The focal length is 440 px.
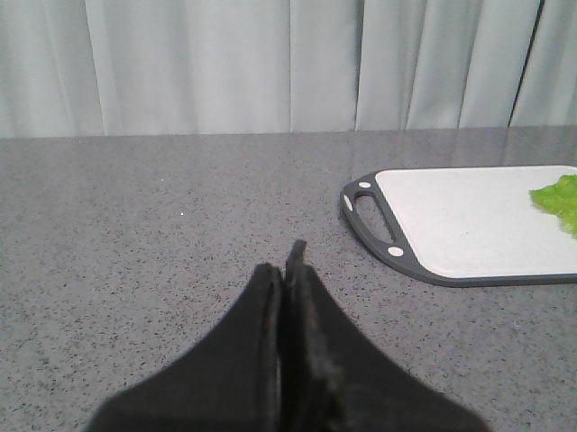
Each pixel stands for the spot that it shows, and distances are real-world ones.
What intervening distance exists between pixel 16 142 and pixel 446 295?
27.80 inches

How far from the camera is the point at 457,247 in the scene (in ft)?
1.495

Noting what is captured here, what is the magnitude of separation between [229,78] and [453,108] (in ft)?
1.320

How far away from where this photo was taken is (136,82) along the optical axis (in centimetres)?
73.6

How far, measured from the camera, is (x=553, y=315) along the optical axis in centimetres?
37.8

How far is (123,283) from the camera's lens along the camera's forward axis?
1.364 ft

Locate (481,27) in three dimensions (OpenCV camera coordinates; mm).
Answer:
(316, -278, 733)

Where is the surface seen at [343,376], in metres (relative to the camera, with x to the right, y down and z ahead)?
(0.008, 0.028, 0.068)

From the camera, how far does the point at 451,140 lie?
745mm

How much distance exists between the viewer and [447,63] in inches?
29.90

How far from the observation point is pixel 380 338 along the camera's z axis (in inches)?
13.94

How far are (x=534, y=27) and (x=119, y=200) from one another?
27.87 inches

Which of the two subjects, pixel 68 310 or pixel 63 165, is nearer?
pixel 68 310

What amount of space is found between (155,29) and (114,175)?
246 mm

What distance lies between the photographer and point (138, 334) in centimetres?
36.0

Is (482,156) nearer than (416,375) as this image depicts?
No

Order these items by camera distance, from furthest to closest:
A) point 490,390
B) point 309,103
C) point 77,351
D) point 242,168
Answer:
1. point 309,103
2. point 242,168
3. point 77,351
4. point 490,390

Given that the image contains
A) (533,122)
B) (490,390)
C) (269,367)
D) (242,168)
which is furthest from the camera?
(533,122)

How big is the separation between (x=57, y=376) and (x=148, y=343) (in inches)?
2.56

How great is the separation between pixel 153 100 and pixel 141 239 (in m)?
0.350

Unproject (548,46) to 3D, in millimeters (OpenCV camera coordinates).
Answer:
(437, -253, 751)

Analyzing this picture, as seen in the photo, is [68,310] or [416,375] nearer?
[416,375]

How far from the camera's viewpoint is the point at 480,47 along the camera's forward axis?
0.745 metres
